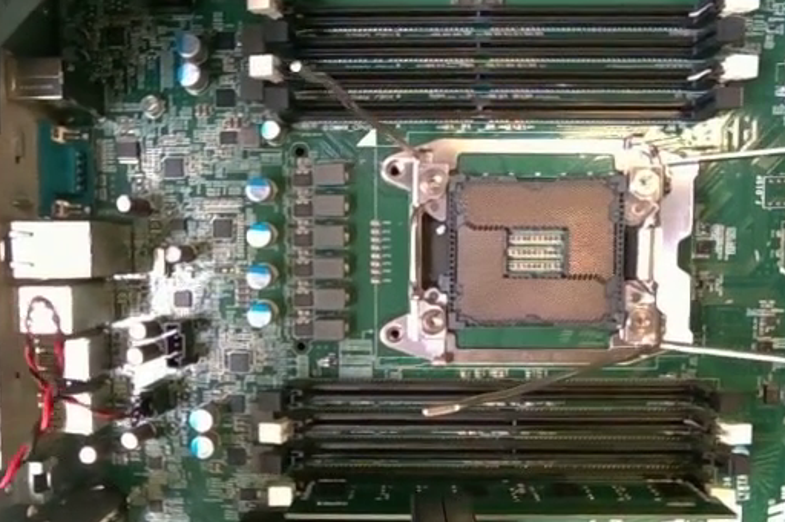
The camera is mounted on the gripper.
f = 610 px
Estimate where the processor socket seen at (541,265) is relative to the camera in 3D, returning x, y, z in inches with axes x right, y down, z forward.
(1.9, -0.3, 8.1)
